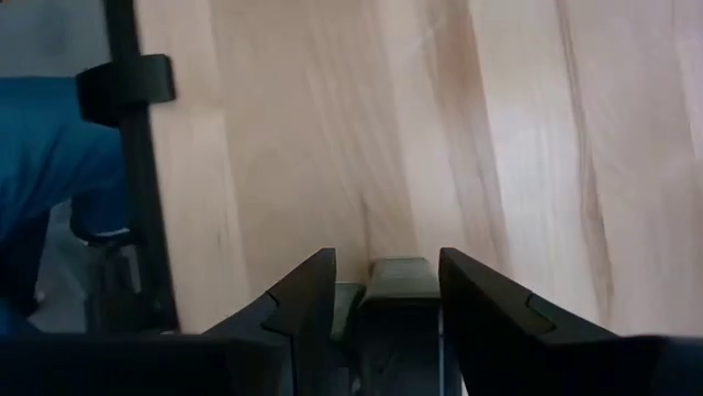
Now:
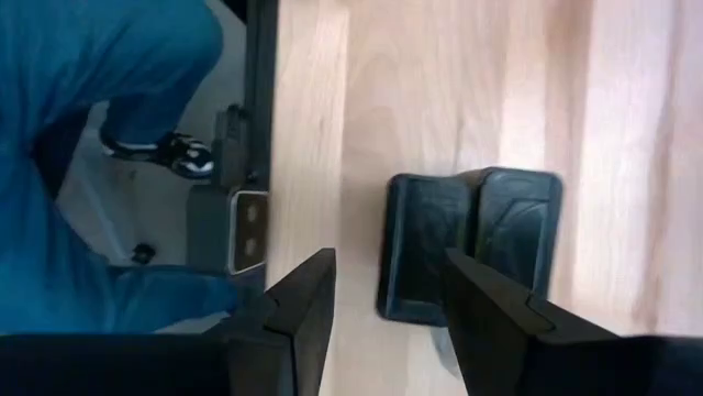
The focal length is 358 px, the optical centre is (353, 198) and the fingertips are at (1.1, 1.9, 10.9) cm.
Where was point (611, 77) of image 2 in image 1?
[515, 129]
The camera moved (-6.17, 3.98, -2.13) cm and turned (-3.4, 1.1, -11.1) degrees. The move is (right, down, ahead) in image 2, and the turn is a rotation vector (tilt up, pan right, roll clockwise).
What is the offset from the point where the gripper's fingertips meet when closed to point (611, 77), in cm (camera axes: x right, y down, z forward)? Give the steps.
Same point in image 1: (515, 129)
Lens distortion: small
Corrected for the turn = (515, 129) rotated by (3.4, -1.1, 11.1) degrees = (521, 140)
Parallax in x = 521 - 611 = -90 px
Pixels from centre = 521 - 353 = 168 px
Depth = (focal length · move right - pixels from centre · move ahead) / parallax = (358 · (-6.17) - 168 · (-2.13)) / (-90) = (-2208.86 - (-357.84)) / (-90) = -1851.02 / (-90) = 20.6 cm
Right of the camera ≈ 15.0 cm
Down from the camera ≈ -7.0 cm
Offset = (right, down, depth) - fingertips = (15.0, -7.0, 20.6) - (1.1, 1.9, 10.9) = (13.9, -8.9, 9.7) cm
Would the fingertips close on that exact spot? no
